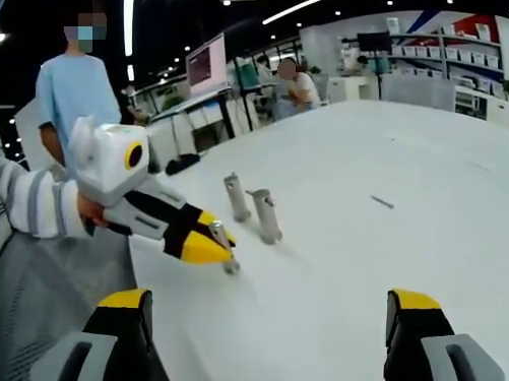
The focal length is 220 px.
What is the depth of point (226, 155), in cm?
58.0
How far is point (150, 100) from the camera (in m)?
4.456
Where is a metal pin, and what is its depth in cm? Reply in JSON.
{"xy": [233, 183], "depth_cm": 27.6}
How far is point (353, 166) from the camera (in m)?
0.376
